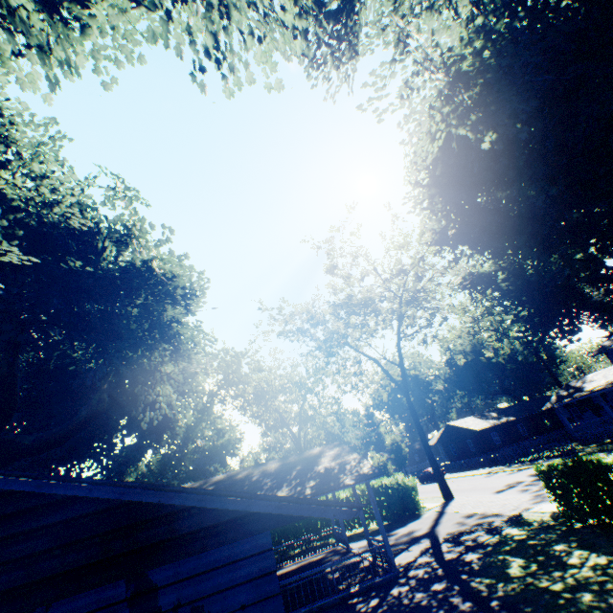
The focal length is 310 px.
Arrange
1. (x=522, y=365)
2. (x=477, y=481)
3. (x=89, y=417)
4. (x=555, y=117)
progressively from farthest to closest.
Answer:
(x=522, y=365), (x=477, y=481), (x=89, y=417), (x=555, y=117)

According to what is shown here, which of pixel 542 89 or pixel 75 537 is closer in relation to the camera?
pixel 75 537

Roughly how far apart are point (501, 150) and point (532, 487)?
21.8 metres

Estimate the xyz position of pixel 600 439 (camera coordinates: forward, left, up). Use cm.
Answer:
(3206, -3071, -1388)

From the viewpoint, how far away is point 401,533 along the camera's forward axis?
19.3m

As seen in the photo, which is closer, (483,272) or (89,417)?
(89,417)

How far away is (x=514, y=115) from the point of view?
1758 cm

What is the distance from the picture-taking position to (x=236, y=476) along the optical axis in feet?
55.1

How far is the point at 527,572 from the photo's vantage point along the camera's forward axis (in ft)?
31.3

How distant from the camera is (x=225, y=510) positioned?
4.49 metres

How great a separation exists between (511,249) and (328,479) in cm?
2637

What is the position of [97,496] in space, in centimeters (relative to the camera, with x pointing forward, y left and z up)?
(396, 270, -245)

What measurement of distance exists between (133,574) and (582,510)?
14.8 m

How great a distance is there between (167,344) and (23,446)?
9.17 m

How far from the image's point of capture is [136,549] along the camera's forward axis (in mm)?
4129

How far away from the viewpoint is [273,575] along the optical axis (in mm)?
4188

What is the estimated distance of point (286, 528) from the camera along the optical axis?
928 inches

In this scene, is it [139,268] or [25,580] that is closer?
[25,580]

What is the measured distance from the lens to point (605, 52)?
40.5 feet

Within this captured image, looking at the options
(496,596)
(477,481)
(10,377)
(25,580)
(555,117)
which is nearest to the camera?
(25,580)

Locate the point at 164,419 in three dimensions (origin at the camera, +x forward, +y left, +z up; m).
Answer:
(24.23, 11.25, -8.90)

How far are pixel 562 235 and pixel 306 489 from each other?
2385cm

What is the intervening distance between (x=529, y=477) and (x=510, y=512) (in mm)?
10966
